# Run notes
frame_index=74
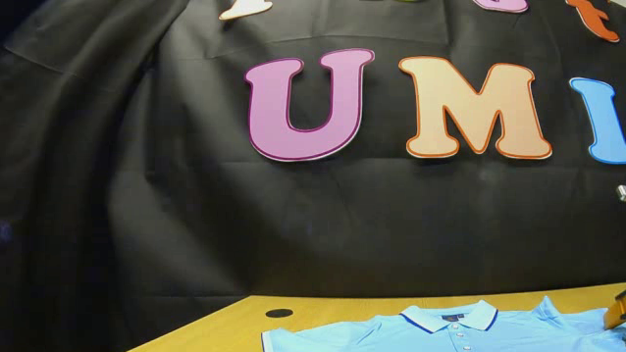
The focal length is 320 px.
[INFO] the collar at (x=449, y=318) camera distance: 41.0 cm
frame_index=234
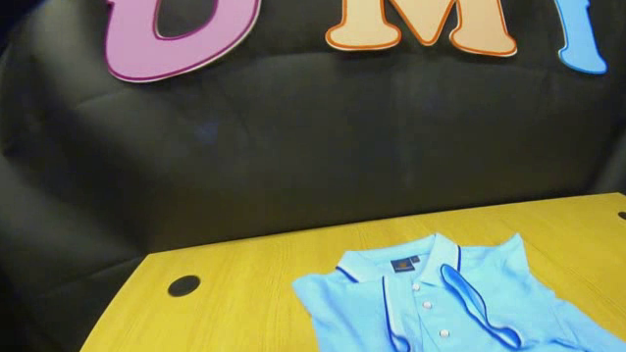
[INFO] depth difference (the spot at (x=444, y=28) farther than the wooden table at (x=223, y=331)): 13.6 cm
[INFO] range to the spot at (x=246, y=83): 46.2 cm
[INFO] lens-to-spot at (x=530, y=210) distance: 47.4 cm
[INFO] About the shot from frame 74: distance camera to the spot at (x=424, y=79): 66.2 cm
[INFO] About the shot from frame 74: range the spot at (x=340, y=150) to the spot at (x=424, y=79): 26.7 cm
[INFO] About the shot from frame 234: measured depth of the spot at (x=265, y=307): 33.5 cm
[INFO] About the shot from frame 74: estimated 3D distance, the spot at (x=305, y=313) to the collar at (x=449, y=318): 26.8 cm
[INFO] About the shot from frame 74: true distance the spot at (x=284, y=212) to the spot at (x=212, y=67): 51.9 cm
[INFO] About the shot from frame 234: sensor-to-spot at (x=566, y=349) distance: 16.4 cm
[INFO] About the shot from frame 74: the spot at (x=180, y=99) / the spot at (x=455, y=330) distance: 88.0 cm
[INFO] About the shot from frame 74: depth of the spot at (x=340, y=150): 67.4 cm
